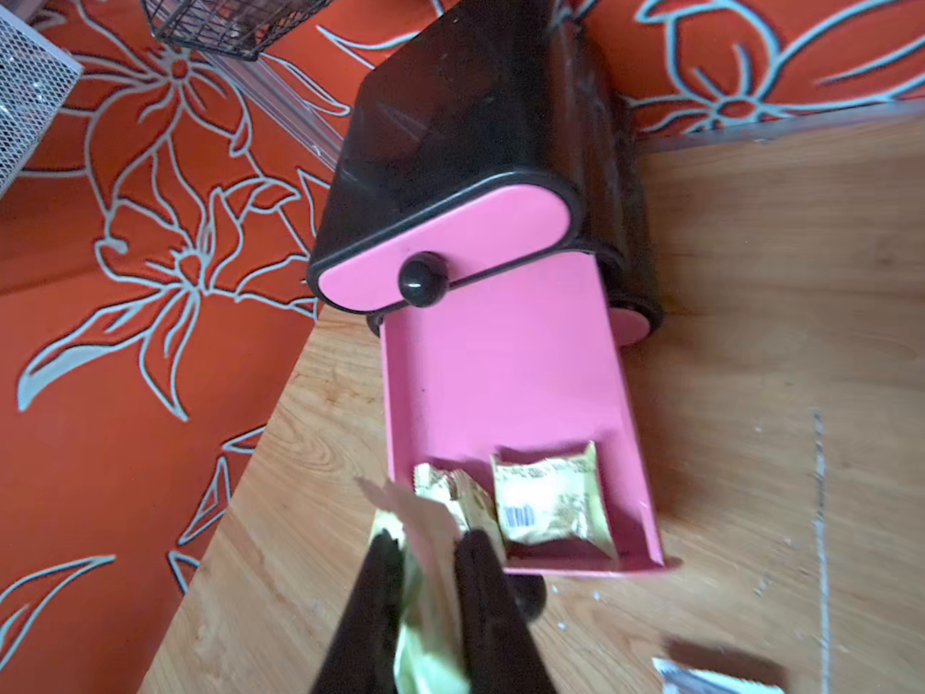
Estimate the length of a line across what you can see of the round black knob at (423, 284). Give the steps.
True size ≈ 3.0 cm
Opposite edges: (423, 252), (423, 306)
Size in pixels = 306 − 252 = 54 px
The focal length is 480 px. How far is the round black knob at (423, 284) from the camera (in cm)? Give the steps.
Depth = focal length × true size / size in pixels = 480 × 3.0 / 54 = 26.7 cm
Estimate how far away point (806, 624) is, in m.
0.22
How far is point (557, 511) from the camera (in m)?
0.27
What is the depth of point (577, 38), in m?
0.34
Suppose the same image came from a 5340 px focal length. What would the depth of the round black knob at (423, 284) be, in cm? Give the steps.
Depth = focal length × true size / size in pixels = 5340 × 3.0 / 54 = 296.7 cm
